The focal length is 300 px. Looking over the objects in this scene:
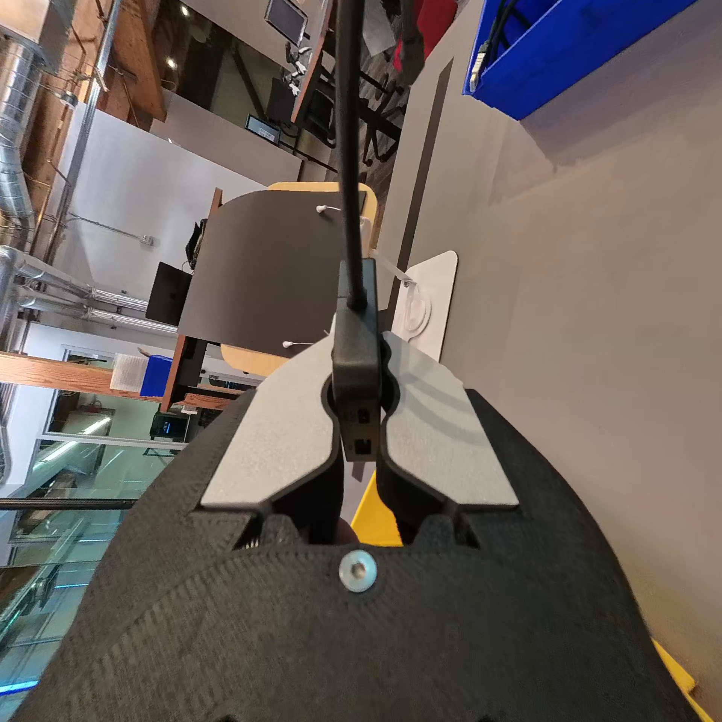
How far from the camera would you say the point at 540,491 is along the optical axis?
0.213 ft

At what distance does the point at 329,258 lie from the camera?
48.6 cm

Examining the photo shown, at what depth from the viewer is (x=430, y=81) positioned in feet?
2.47

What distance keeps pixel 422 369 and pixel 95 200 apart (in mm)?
5263

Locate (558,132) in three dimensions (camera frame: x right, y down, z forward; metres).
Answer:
(0.255, -0.295, 0.392)

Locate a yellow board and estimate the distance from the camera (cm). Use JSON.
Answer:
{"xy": [250, 357], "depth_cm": 51.9}

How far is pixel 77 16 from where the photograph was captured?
356.1 centimetres

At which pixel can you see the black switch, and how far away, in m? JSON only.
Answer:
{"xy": [357, 363], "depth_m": 0.088}

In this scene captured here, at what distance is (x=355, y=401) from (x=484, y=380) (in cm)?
36.4

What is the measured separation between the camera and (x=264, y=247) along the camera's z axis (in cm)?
53.9

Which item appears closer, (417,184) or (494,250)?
(494,250)

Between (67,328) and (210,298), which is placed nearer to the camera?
(210,298)

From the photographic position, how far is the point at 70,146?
3410 mm

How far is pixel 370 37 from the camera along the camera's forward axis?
2.85 m

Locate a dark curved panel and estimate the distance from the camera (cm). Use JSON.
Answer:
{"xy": [269, 269], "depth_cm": 52.7}

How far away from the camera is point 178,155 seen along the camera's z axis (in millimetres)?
4061

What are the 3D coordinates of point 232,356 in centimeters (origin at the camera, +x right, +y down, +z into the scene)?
(-22.5, -0.8, 53.1)

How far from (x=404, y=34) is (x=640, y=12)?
0.34 metres

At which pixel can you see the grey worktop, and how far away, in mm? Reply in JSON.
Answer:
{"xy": [586, 312], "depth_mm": 315}

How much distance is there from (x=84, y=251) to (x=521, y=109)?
16.312 ft

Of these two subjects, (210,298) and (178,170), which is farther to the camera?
(178,170)
